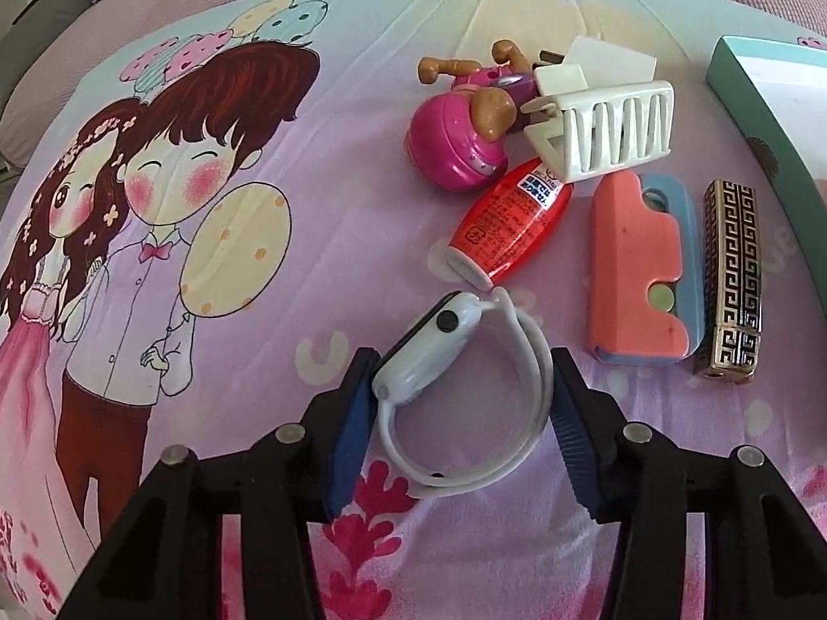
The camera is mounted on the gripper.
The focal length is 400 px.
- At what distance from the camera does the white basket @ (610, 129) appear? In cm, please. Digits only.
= 12.3
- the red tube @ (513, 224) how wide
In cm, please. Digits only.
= 2.7
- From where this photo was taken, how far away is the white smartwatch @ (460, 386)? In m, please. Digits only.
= 0.127
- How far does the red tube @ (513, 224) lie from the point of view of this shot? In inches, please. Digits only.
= 5.3
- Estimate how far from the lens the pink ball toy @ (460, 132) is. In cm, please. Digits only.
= 13.2
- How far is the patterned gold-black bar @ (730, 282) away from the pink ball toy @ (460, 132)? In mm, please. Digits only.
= 110
